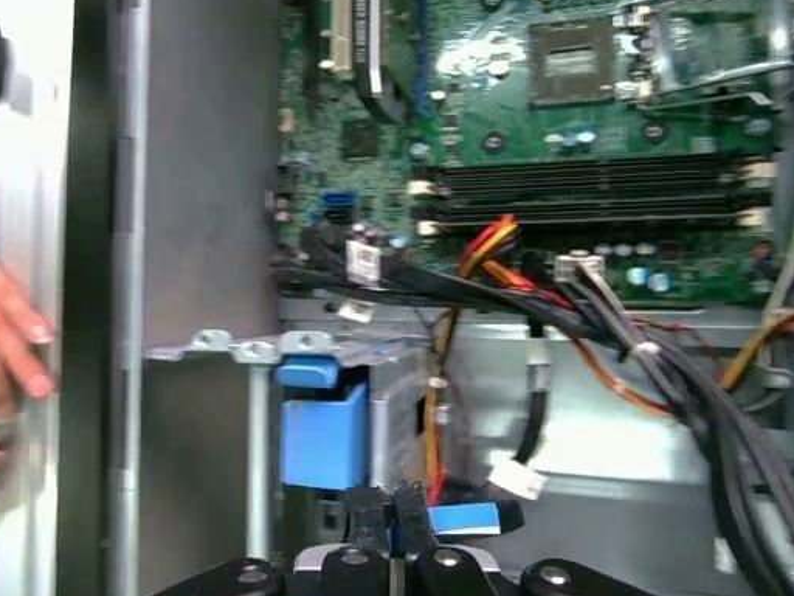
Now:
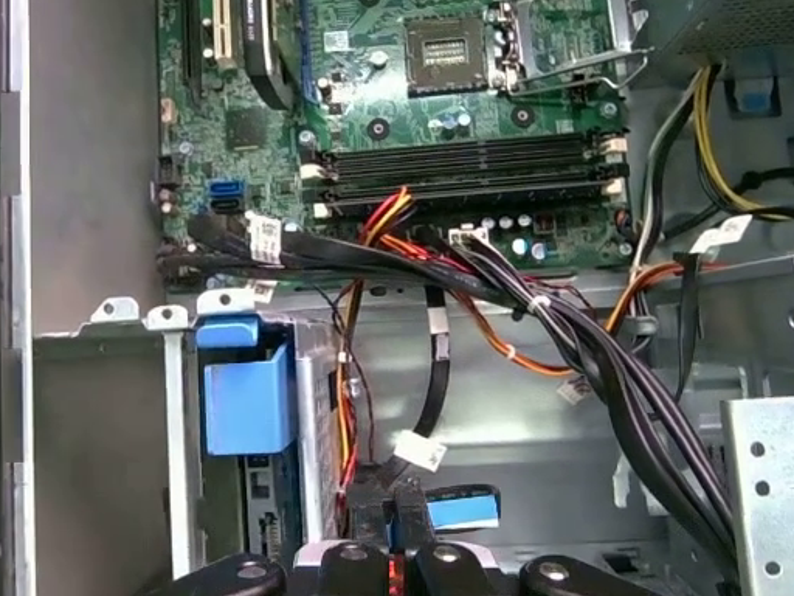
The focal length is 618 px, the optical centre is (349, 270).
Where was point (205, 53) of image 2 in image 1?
[323, 64]
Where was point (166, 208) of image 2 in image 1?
[282, 217]
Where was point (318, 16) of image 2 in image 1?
[438, 23]
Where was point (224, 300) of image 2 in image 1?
[305, 341]
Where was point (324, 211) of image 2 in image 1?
[430, 229]
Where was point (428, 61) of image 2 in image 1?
[551, 71]
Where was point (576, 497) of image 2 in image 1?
[684, 544]
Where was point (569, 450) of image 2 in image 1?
[681, 494]
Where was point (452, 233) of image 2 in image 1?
[559, 261]
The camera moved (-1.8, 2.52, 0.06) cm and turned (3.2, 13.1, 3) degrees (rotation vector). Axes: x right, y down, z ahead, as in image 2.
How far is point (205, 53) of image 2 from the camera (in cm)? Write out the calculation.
In image 1: (323, 64)
Lens distortion: small
Without the rotation = (323, 64) rotated by (-3.2, -13.1, -3) degrees = (169, 100)
Disparity in y = 100 - 53 = 47 px
Pixels from centre = 100 - 270 = -170 px
Depth = (focal length × move down - pixels from centre × move ahead) / disparity = (618 × 2.52 - (-170) × 0.06) / 47 = (1557.36 - (-10.2)) / 47 = 1567.56 / 47 = 33.4 cm
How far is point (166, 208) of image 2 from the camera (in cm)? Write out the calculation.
In image 1: (282, 217)
Lens distortion: small
Without the rotation = (282, 217) rotated by (-3.2, -13.1, -3) degrees = (131, 257)
Disparity in y = 257 - 208 = 49 px
Pixels from centre = 257 - 270 = -13 px
Depth = (focal length × move down - pixels from centre × move ahead) / disparity = (618 × 2.52 - (-13) × 0.06) / 49 = (1557.36 - (-0.78)) / 49 = 1558.14 / 49 = 31.8 cm
